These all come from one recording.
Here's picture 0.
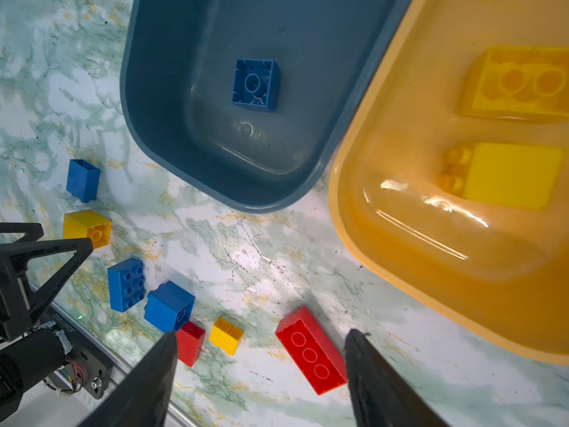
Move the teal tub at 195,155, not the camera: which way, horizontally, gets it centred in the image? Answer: right
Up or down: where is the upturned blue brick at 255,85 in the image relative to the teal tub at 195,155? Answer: up
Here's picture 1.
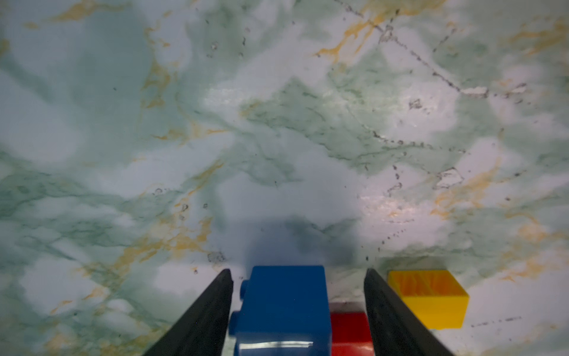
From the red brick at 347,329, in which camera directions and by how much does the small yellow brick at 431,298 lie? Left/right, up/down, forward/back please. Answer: right 3.5 centimeters; up 2.5 centimeters; back 1.5 centimeters
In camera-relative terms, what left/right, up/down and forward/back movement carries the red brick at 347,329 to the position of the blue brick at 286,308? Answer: left 3.2 centimeters; up 2.5 centimeters; back 2.1 centimeters
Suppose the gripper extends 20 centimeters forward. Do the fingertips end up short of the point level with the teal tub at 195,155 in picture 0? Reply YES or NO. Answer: NO
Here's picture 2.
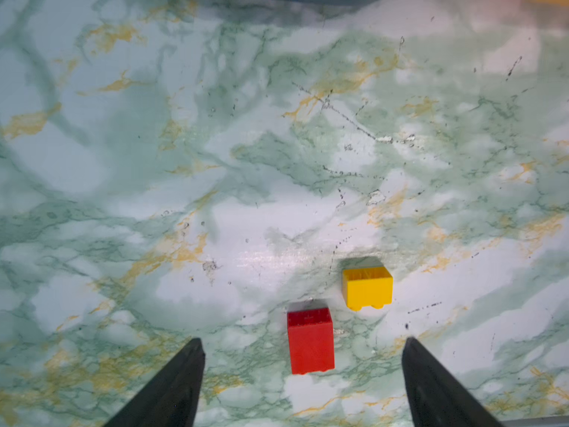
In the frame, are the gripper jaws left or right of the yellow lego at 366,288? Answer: left
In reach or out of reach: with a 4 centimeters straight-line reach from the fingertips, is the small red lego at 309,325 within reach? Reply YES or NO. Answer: NO
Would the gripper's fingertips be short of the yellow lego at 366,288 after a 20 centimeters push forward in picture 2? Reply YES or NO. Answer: NO
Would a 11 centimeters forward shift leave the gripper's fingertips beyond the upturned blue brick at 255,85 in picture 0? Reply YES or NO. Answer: NO
